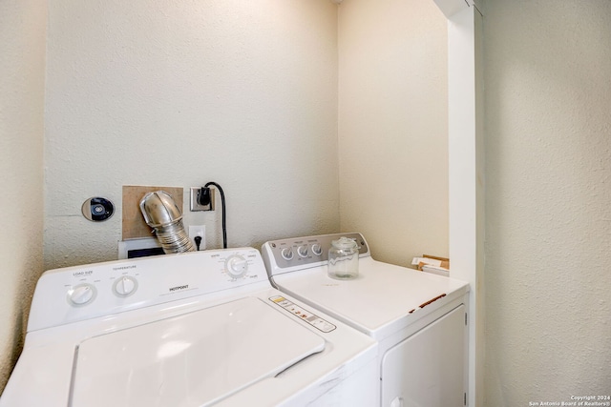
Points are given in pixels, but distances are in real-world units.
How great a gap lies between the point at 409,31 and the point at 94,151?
1499mm

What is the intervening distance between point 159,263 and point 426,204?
1.13 m

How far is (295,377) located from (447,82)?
4.08 ft

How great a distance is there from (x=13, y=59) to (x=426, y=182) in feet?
4.58

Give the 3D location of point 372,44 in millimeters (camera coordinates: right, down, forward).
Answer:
(388, -919, 1370)

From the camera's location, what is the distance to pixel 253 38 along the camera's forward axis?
4.03 ft

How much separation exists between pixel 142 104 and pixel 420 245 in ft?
4.50

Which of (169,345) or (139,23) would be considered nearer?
(169,345)

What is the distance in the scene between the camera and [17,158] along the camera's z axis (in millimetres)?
566

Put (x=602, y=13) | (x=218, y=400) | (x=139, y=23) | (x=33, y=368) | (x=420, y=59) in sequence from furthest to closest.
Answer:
(x=420, y=59), (x=139, y=23), (x=602, y=13), (x=33, y=368), (x=218, y=400)

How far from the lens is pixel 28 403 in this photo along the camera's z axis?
39 centimetres

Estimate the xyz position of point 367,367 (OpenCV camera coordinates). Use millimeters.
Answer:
(140, 374, 542)

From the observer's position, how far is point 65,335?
0.59 meters

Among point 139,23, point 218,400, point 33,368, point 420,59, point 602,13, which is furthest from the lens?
point 420,59

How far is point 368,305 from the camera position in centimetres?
72

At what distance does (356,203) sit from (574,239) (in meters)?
0.90

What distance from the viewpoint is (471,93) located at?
0.93 m

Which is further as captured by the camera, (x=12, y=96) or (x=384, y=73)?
(x=384, y=73)

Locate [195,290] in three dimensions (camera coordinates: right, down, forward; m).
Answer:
(-0.37, 0.29, 0.79)

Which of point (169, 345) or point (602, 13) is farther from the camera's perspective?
point (602, 13)

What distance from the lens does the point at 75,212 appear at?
836mm

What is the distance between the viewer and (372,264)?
1208 mm

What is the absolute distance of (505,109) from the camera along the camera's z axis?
36.4 inches
